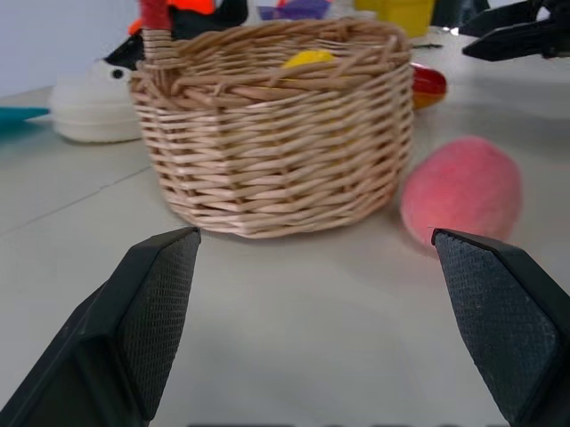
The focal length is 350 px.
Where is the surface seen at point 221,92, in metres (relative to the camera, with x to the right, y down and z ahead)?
(-0.033, -0.063, 0.180)

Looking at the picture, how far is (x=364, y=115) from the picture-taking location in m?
0.199

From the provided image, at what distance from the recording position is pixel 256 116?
0.603 ft

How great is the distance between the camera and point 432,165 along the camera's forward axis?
0.205 m

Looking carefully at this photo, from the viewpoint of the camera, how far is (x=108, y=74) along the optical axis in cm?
36.7

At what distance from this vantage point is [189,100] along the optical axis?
0.187 metres

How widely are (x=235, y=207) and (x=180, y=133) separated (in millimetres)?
53

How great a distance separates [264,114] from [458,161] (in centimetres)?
11.0

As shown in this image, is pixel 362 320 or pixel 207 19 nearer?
pixel 362 320

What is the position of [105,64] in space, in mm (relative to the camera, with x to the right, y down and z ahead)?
(-194, -162, 373)

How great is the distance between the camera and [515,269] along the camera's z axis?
0.070 metres

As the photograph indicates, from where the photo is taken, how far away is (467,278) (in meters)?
0.086

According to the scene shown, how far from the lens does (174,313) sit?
3.26 inches

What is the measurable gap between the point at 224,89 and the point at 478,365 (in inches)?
6.28

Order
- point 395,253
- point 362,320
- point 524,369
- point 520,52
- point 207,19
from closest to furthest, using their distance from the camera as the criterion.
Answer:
1. point 524,369
2. point 362,320
3. point 395,253
4. point 520,52
5. point 207,19

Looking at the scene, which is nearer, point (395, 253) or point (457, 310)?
point (457, 310)

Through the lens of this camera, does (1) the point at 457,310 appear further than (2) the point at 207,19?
No

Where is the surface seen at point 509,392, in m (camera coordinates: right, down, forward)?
(0.044, 0.035, 0.069)

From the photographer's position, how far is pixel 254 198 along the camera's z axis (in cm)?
21.2

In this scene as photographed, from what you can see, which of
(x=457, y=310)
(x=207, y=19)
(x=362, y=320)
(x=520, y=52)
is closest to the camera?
(x=457, y=310)

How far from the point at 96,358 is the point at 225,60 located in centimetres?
32.1

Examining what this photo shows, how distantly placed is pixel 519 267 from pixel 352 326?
118mm

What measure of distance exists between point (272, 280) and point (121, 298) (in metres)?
0.150
